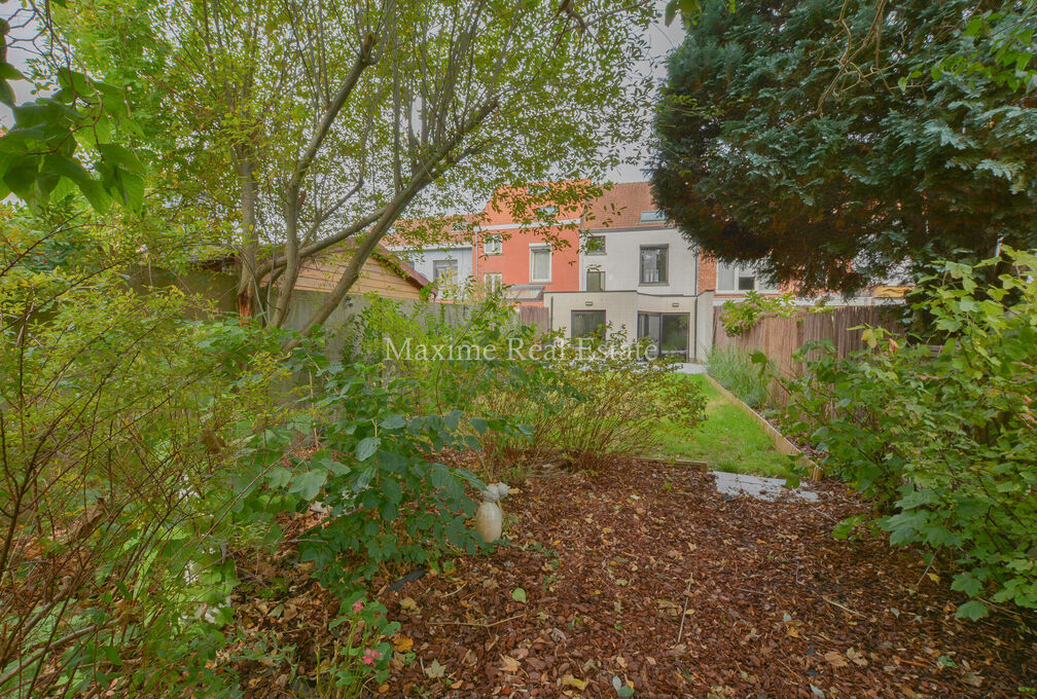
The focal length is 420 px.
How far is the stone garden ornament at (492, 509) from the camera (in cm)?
216.4
